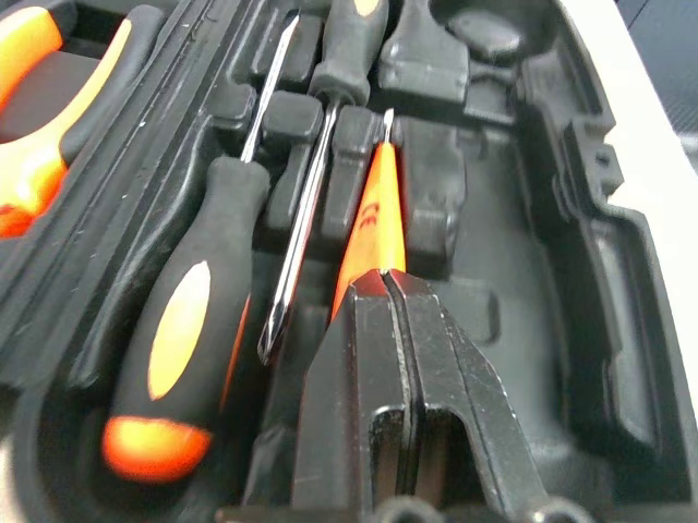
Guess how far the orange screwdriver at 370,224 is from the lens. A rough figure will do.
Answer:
12 cm.
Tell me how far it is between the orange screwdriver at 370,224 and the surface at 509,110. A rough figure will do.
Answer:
9 cm.
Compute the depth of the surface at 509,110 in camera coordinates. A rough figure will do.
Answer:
17 cm.
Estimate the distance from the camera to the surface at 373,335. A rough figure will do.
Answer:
7 cm.
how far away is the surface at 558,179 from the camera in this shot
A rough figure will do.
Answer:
14 cm.
